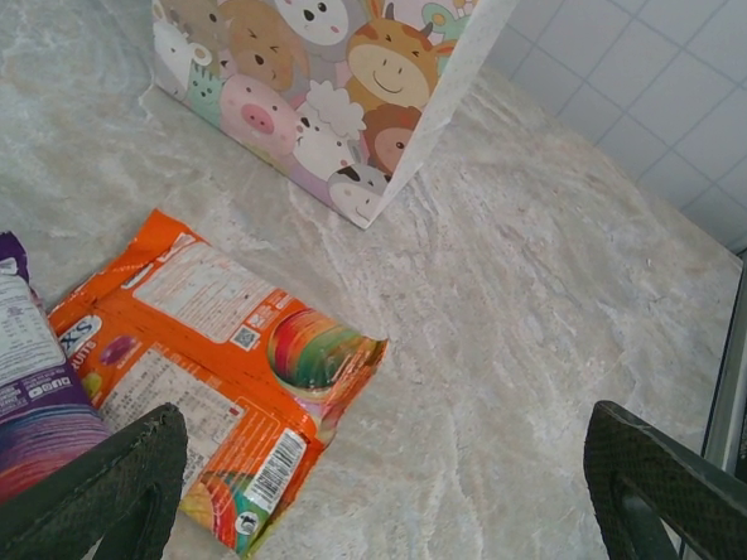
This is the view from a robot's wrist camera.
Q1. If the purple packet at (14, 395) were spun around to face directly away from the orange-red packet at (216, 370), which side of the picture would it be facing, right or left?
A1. left

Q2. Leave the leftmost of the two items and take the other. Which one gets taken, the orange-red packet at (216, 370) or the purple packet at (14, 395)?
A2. the orange-red packet

